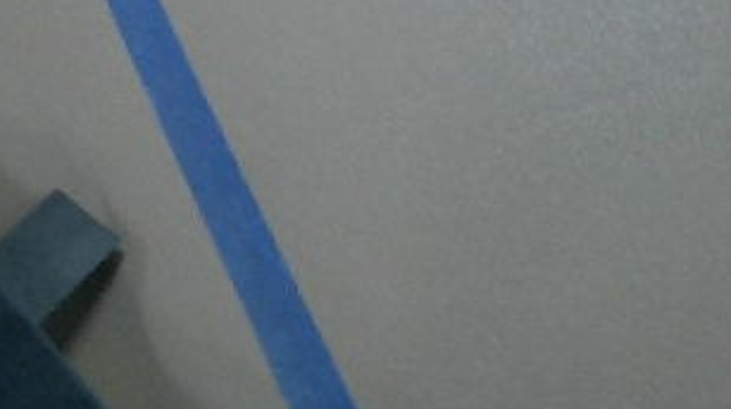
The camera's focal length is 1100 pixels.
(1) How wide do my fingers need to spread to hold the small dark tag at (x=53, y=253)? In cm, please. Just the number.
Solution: 2.0
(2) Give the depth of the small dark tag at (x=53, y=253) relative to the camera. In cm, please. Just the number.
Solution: 19.9
